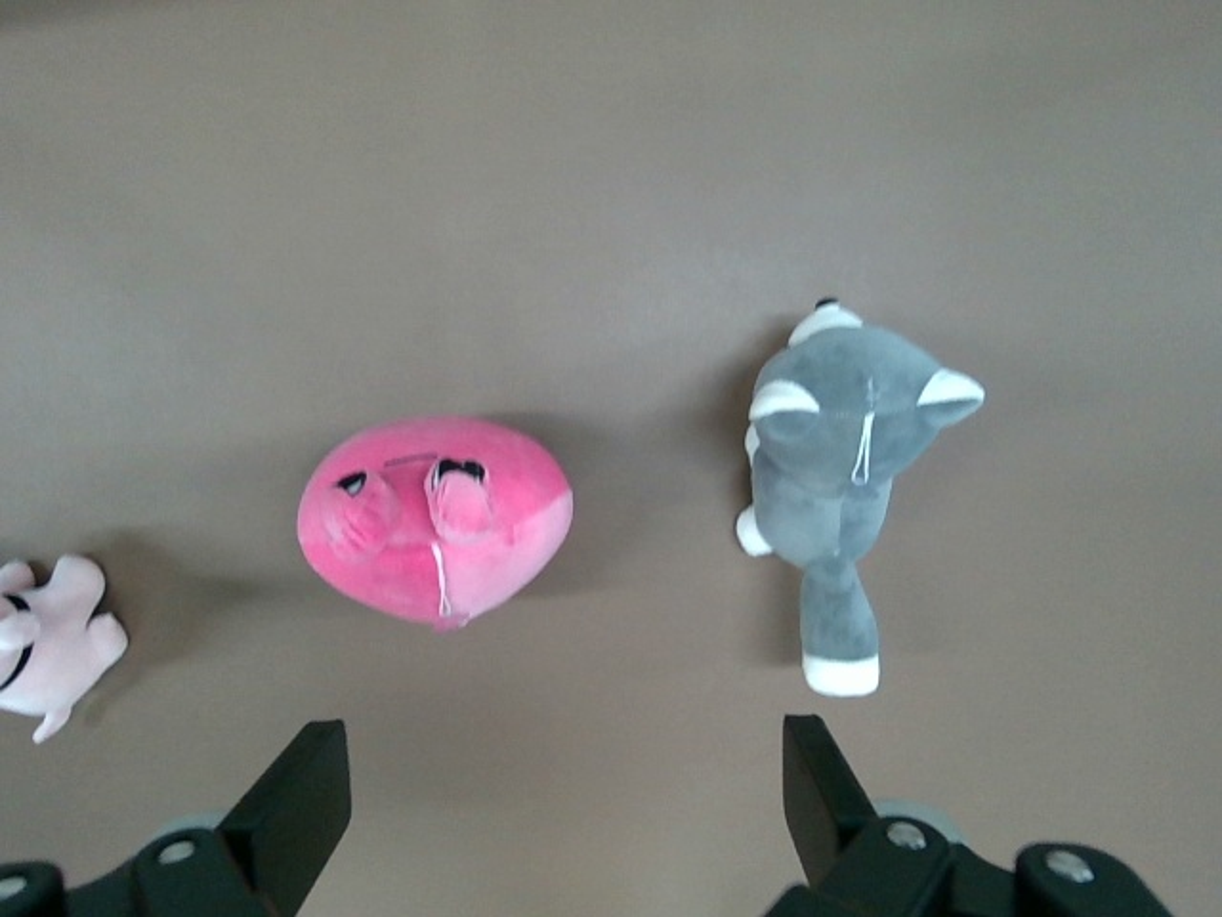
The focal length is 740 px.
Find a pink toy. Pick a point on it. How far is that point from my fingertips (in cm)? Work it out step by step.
Where the fingertips would meet: pixel (567, 730), depth ≈ 16.4 cm
Pink toy: pixel (430, 516), depth ≈ 44.3 cm
Forward = object depth - fingertip depth = 44.3 - 16.4 = 27.9 cm
Right of the fingertips ≈ -10.0 cm
Down from the fingertips ≈ -2.7 cm
Straight-line distance = √(forward² + right² + down²) = √(27.9² + (-10.0)² + (-2.7)²) = 29.8 cm
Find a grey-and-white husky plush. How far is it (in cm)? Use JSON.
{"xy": [850, 402], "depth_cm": 43.9}
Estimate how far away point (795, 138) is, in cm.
56.8
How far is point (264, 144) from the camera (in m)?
0.566
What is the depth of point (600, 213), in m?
0.574
